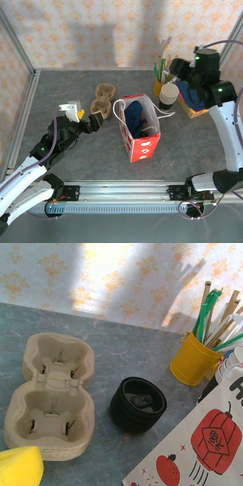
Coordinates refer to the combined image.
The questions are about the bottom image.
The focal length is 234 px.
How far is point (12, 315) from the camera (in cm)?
49.0
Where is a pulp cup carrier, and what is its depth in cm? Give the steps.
Location: (50, 397)
Edge pixels: (19, 387), (94, 408)
Span in the image = sqrt((94 - 19)^2 + (408 - 387)^2) = 78 px
Actual span ≈ 10.1 cm
Distance = focal length * actual span / span in the image = 234 * 10.1 / 78 = 30.3 cm
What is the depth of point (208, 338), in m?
0.540
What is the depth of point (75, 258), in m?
0.517
